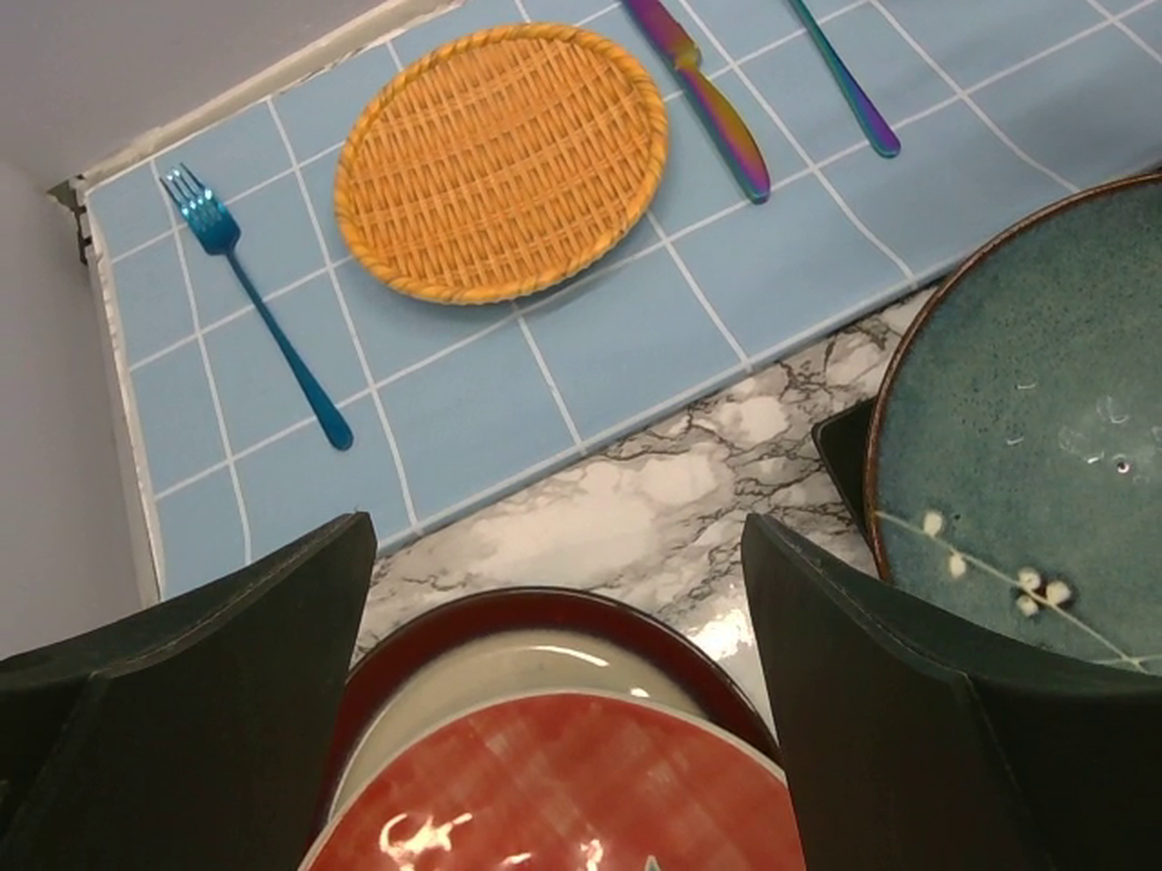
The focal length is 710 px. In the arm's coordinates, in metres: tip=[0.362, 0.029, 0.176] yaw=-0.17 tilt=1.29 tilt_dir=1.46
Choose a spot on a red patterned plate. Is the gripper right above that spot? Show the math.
Red patterned plate: pixel (558, 781)
Where the gripper would land: (645, 629)
Error right in the image ≈ -0.033 m
Error up in the image ≈ -0.052 m
Image right, in the arm's axes = (cos(yaw), sin(yaw)) = (cos(-0.17), sin(-0.17)) = (0.986, -0.169)
Image up, in the arm's axes = (-sin(yaw), cos(yaw)) = (0.169, 0.986)
Move = error right × image right + error up × image up = -0.033 × (0.986, -0.169) + (-0.052) × (0.169, 0.986) = (-0.041, -0.046) m
New position = tip + move = (0.362, 0.029) + (-0.041, -0.046) = (0.321, -0.017) m
Distance to move = √((-0.041)² + (-0.046)²) = 0.062 m
Lined up (within 0.02 m)? 0.062 ≥ 0.02, so no
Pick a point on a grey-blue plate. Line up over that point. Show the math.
Grey-blue plate: pixel (1014, 485)
Where the gripper would land: (645, 629)
Error right in the image ≈ 0.137 m
Error up in the image ≈ 0.046 m
Image right, in the arm's axes = (cos(yaw), sin(yaw)) = (cos(-0.17), sin(-0.17)) = (0.986, -0.169)
Image up, in the arm's axes = (-sin(yaw), cos(yaw)) = (0.169, 0.986)
Move = error right × image right + error up × image up = 0.137 × (0.986, -0.169) + 0.046 × (0.169, 0.986) = (0.143, 0.022) m
New position = tip + move = (0.362, 0.029) + (0.143, 0.022) = (0.505, 0.051) m
Distance to move = √(0.143² + 0.022²) = 0.145 m
Lined up to begin with (within 0.02 m)? 0.145 ≥ 0.02, so no
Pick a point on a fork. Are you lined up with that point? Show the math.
Fork: pixel (207, 216)
Where the gripper would land: (645, 629)
Error right in the image ≈ -0.244 m
Error up in the image ≈ 0.238 m
Image right, in the arm's axes = (cos(yaw), sin(yaw)) = (cos(-0.17), sin(-0.17)) = (0.986, -0.169)
Image up, in the arm's axes = (-sin(yaw), cos(yaw)) = (0.169, 0.986)
Move = error right × image right + error up × image up = -0.244 × (0.986, -0.169) + 0.238 × (0.169, 0.986) = (-0.200, 0.276) m
New position = tip + move = (0.362, 0.029) + (-0.200, 0.276) = (0.162, 0.305) m
Distance to move = √((-0.200)² + 0.276²) = 0.341 m
Lined up (within 0.02 m)? 0.341 ≥ 0.02, so no
